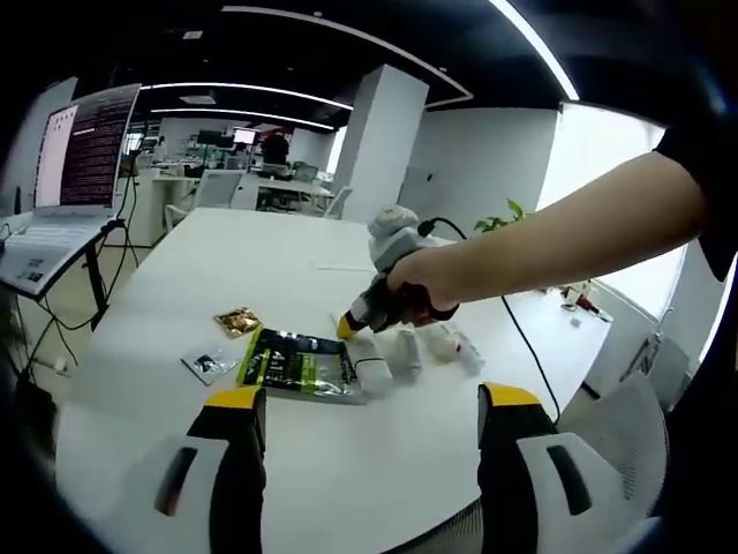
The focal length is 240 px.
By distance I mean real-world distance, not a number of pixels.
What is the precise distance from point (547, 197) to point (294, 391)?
2.87 metres

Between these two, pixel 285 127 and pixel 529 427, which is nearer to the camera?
pixel 529 427

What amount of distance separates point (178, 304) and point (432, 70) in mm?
3460

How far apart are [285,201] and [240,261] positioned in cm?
336.3

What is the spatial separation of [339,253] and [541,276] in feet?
2.09

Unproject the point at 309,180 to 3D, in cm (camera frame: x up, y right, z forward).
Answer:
(154.1, -102.6, 360.3)

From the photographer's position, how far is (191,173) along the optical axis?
1.78 meters

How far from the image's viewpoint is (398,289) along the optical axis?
28.1cm

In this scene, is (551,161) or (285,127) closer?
(551,161)

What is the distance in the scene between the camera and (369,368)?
29.3 centimetres

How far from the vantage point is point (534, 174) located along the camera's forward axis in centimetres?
215.6

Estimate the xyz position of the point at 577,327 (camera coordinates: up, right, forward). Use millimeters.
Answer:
(-204, 829, 722)

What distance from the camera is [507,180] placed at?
2465 millimetres

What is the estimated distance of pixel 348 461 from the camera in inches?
7.63

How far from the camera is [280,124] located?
530.5 centimetres

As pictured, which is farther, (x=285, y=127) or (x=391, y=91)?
(x=285, y=127)

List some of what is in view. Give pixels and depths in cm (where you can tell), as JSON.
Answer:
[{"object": "green-black packet", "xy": [294, 366], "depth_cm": 29.2}, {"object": "gold sachet", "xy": [239, 323], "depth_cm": 33.4}, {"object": "small flat sachet", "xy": [208, 365], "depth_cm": 24.3}, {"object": "plant", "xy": [499, 222]}, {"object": "stand", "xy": [95, 277]}]

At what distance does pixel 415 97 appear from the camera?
266.0cm
